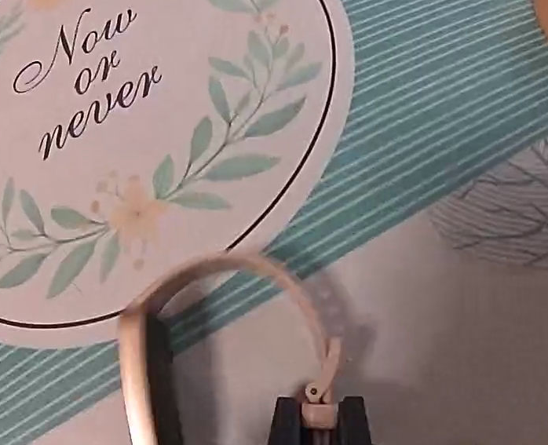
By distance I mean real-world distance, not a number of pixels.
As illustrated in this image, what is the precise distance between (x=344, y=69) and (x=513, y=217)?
7.8 cm

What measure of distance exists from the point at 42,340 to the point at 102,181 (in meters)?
0.056

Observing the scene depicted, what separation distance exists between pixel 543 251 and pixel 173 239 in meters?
0.117

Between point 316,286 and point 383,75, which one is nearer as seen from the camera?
point 316,286

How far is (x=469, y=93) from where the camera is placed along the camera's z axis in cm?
15.8

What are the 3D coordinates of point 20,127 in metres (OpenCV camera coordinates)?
(-0.102, -0.040, 0.172)

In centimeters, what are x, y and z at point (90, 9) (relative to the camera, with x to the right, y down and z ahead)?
(-8.3, -9.7, 19.1)

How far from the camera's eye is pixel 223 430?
127 millimetres

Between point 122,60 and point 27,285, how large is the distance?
92mm

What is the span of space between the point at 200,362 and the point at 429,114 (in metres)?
0.109

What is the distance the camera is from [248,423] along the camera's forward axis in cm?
12.7

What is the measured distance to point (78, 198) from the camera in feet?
0.515

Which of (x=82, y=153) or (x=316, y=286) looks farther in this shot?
(x=82, y=153)

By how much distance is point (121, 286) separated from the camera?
0.145 m

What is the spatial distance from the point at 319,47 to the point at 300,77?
0.052 ft

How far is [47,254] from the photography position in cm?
15.1

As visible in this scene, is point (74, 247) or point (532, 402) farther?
point (74, 247)

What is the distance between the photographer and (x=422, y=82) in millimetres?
161

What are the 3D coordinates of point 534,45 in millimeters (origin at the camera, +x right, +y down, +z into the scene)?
(101, -74, 164)

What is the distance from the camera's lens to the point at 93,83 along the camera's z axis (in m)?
0.175

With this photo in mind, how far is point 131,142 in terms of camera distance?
0.162 m
